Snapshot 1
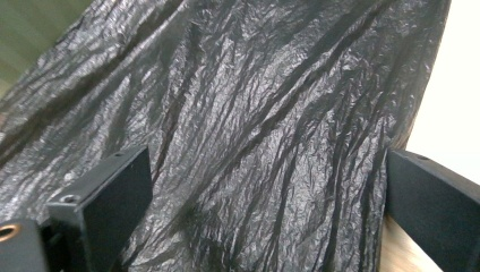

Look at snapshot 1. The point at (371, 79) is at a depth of 12.2 cm.
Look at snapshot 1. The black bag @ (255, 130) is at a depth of 12.8 cm.
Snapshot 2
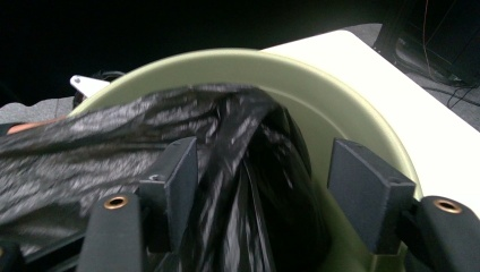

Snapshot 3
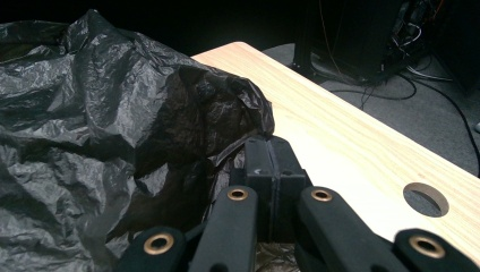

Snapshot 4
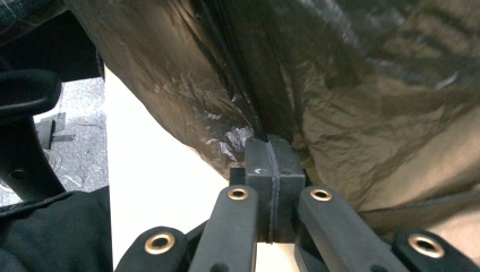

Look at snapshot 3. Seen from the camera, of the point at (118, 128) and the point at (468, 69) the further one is the point at (468, 69).
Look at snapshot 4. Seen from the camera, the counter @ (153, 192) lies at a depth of 20.2 cm.
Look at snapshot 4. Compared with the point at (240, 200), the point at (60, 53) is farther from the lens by 99.4 cm.
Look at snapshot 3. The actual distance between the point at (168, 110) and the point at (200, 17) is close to 124.9 cm.
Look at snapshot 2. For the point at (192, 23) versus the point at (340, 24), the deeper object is the point at (340, 24).
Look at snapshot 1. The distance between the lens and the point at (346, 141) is 10.7 cm.
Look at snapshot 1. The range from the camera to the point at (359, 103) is 11.6 cm.
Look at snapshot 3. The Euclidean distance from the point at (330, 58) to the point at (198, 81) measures 165.0 cm.
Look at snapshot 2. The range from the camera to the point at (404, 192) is 6.9 cm.
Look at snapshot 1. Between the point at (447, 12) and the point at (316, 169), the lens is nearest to the point at (316, 169).
